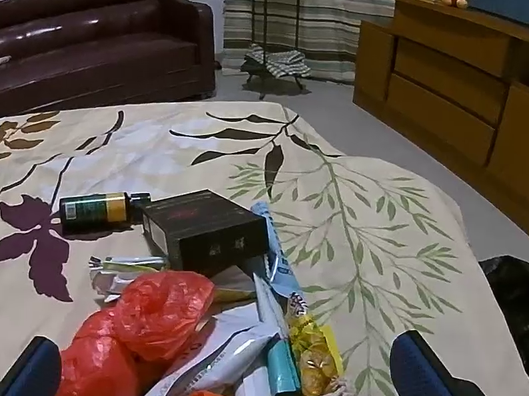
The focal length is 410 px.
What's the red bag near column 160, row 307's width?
about 3.9 centimeters
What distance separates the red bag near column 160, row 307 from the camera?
about 18.8 centimeters
